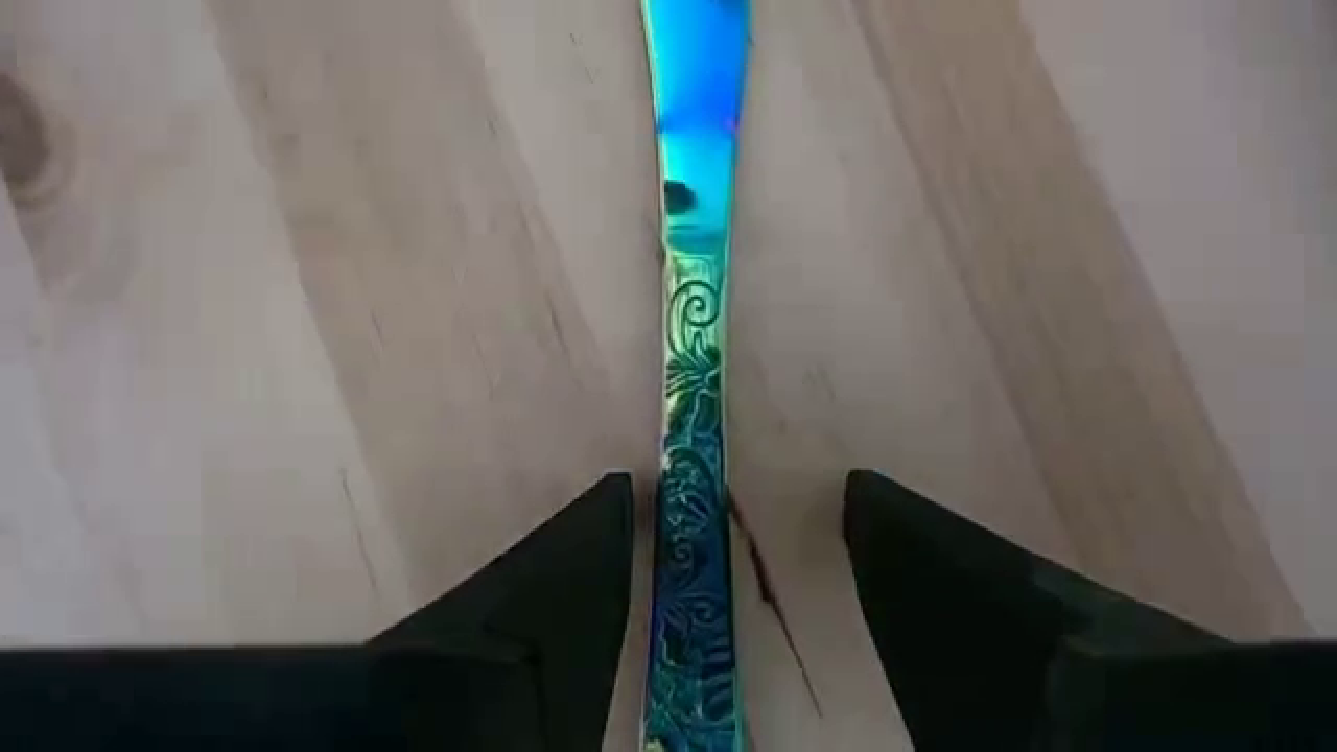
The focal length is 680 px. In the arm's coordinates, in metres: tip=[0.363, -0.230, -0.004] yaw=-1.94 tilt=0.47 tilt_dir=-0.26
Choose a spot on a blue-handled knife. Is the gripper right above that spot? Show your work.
Blue-handled knife: pixel (694, 397)
Spot straight below the gripper: (738, 496)
Gap right in the picture ≈ -0.007 m
Gap up in the picture ≈ 0.015 m
Picture right, in the arm's axes = (cos(yaw), sin(yaw)) = (cos(-1.94), sin(-1.94)) = (-0.361, -0.933)
Picture up, in the arm's axes = (-sin(yaw), cos(yaw)) = (0.933, -0.361)
Move = gap right * picture right + gap up * picture up = -0.007 * (-0.361, -0.933) + 0.015 * (0.933, -0.361) = (0.017, 0.001) m
New position = tip + move = (0.363, -0.230) + (0.017, 0.001) = (0.380, -0.229) m
Distance to move = sqrt(0.017^2 + 0.001^2) = 0.017 m
Lined up (within 0.02 m)? 0.017 < 0.02, so yes
